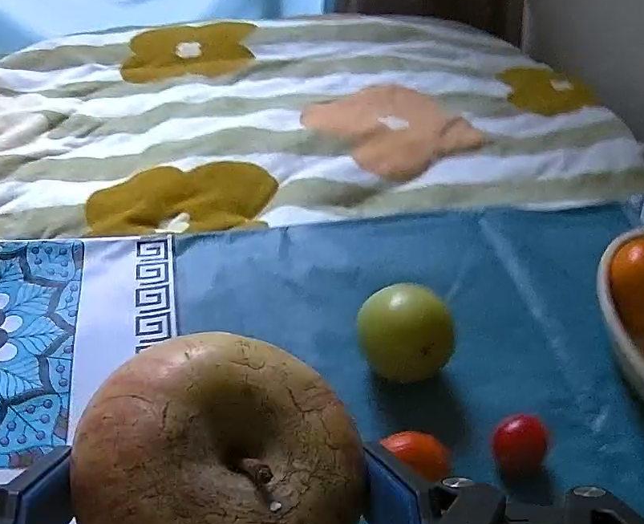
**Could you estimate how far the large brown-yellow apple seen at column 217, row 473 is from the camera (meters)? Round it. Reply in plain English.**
Looking through the camera, the large brown-yellow apple seen at column 217, row 473 is about 0.11m away.

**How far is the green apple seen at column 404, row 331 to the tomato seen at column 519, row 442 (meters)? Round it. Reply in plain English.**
The segment joining the green apple seen at column 404, row 331 and the tomato seen at column 519, row 442 has a length of 0.08m.

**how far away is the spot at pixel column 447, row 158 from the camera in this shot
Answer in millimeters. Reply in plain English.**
The spot at pixel column 447, row 158 has a depth from the camera of 898mm.

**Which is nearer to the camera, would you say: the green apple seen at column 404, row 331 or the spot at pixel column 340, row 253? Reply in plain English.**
Of the green apple seen at column 404, row 331 and the spot at pixel column 340, row 253, the lower depth value goes to the green apple seen at column 404, row 331.

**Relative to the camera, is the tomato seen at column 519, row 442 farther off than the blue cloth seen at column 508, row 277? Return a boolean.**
False

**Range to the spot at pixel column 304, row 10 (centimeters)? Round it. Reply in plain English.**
From the viewpoint of this photo, the spot at pixel column 304, row 10 is 160cm away.

